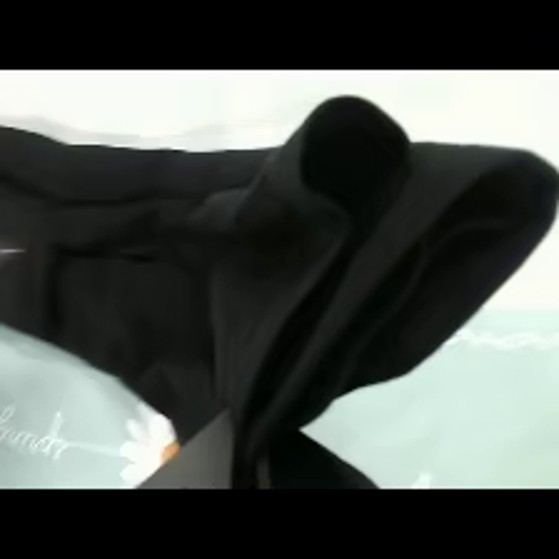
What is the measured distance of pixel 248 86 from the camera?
1.350 feet

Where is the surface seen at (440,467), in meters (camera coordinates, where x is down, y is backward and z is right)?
(0.100, -0.365, 0.126)

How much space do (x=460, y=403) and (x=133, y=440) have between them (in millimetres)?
266

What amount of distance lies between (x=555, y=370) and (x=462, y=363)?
50mm

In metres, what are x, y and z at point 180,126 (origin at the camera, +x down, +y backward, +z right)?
(-0.143, -0.442, -0.048)

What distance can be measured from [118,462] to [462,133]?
0.37m

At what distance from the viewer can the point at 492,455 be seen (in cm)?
35.2

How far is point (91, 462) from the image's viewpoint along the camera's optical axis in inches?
20.02

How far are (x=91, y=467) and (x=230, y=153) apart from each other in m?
0.30

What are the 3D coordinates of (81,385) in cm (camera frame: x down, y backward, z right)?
(6.7, -50.8, -14.3)

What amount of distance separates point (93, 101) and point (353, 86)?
22.7 cm

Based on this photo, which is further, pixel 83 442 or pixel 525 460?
pixel 83 442

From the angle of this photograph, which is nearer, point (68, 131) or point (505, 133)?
point (505, 133)

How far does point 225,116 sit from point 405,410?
0.805ft

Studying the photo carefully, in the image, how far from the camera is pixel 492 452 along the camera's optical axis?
0.35 meters

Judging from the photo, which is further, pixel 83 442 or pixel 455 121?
pixel 83 442

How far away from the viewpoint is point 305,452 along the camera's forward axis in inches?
5.91

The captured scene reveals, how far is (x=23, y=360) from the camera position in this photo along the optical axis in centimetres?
54.1

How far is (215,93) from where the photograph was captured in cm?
42.5

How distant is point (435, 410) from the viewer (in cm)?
36.5

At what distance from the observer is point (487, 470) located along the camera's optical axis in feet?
1.17
